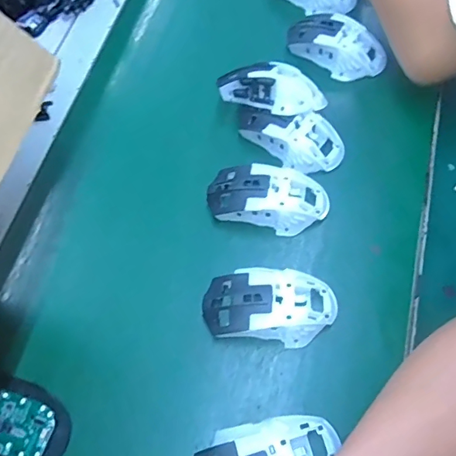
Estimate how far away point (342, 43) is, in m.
0.51
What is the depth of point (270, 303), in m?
0.39
